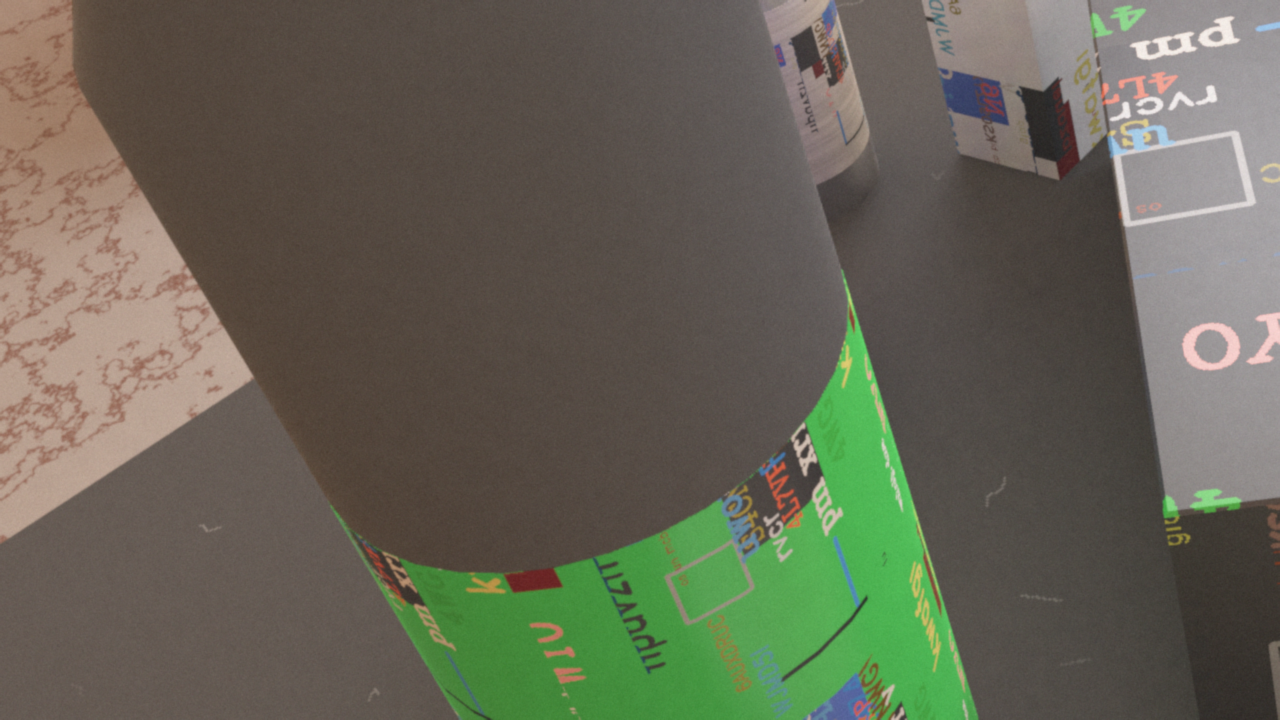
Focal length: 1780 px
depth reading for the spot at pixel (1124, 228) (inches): 15.2
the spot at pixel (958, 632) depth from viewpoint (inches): 16.4
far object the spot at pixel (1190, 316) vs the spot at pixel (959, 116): spot at pixel (959, 116)
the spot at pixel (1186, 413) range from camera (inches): 13.5
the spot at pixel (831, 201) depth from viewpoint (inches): 21.4
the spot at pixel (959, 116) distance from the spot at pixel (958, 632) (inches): 7.4
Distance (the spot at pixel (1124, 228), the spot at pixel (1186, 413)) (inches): 2.4
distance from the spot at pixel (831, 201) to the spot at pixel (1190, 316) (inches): 7.6
